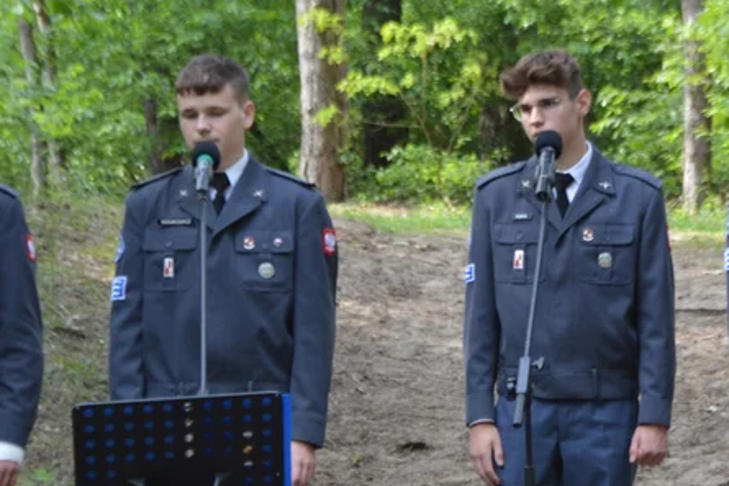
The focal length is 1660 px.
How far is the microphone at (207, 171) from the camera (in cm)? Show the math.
Edges: (205, 141), (205, 196)
Actual span across the view ≈ 15.5 cm
Span in pixels = 196 − 141 = 55 px
Distance from the camera = focal length × actual span ÷ span in pixels = 1660 × 15.5 ÷ 55 = 467.8 cm
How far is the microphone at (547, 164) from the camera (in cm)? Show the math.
Edges: (548, 130), (547, 200)
Actual span across the view ≈ 20.8 cm
Span in pixels = √((548 − 547)² + (200 − 130)²) = 70 px
Distance from the camera = focal length × actual span ÷ span in pixels = 1660 × 20.8 ÷ 70 = 493.3 cm
